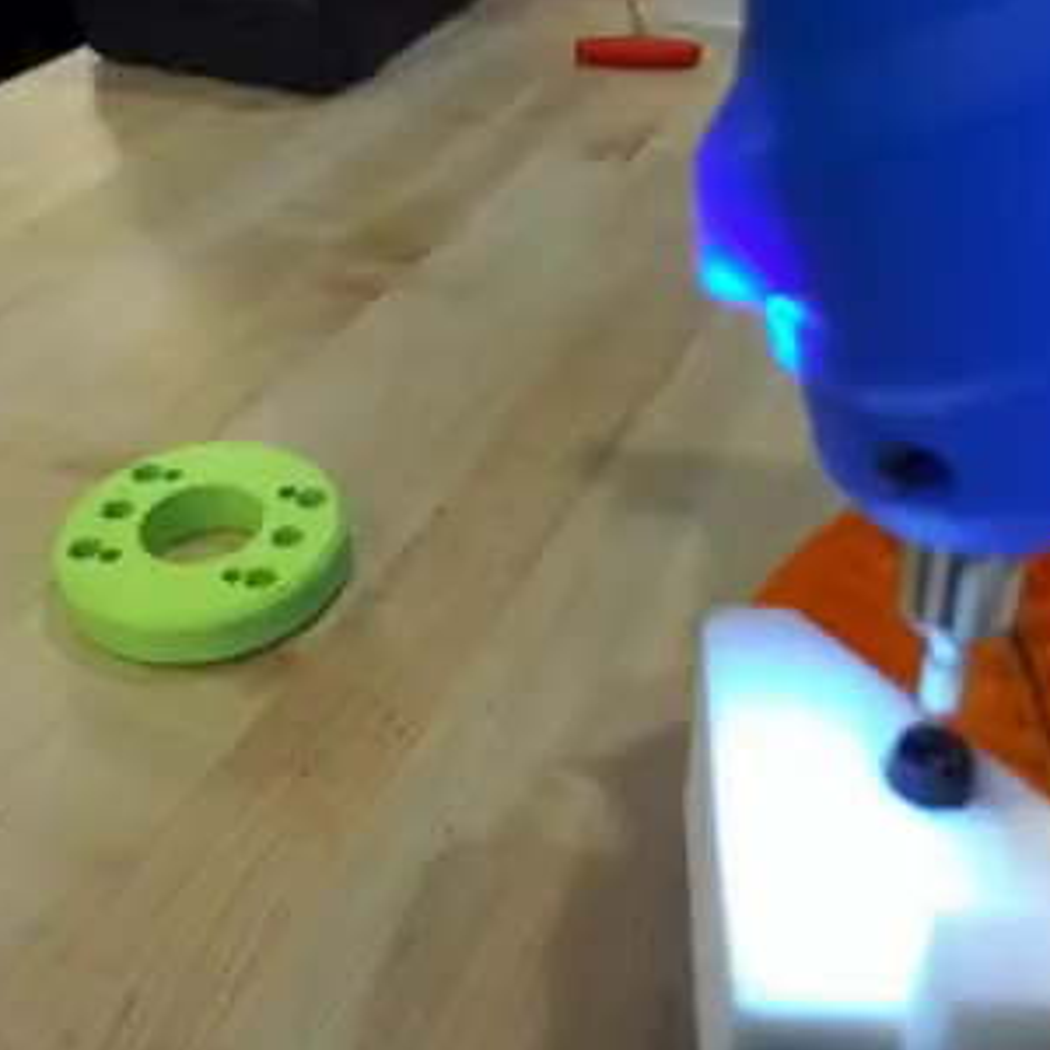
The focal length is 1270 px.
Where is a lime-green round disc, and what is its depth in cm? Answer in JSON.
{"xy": [208, 537], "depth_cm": 42.2}
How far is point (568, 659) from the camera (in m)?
0.389
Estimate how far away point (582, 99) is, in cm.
74.2
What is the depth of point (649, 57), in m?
0.777
